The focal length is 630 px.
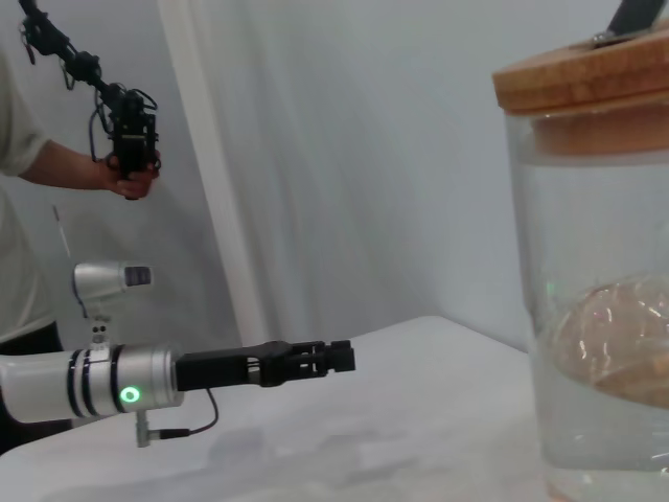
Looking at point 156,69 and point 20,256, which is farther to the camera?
point 156,69

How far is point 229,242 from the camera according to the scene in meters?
1.926

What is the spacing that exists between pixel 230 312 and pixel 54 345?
33.06 inches

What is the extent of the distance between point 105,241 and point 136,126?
902 mm

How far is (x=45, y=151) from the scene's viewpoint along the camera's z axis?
1.243 metres

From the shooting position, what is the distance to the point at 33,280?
117.2 centimetres

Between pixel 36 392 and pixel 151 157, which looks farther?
pixel 151 157

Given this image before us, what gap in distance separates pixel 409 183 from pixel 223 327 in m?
1.230

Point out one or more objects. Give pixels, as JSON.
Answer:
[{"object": "wooden lid", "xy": [580, 78]}]

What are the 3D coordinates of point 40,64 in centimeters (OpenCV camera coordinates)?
(-78.2, -48.9, 165.7)

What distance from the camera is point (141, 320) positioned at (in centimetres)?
193.8

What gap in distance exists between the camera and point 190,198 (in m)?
1.926

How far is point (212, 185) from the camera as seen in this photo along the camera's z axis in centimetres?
189.9

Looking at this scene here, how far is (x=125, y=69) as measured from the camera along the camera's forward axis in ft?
5.898

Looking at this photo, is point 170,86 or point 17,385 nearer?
point 17,385

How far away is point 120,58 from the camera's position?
70.35 inches

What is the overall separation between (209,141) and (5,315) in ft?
2.877

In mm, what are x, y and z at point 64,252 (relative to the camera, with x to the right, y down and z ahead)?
(-800, -1, 1840)
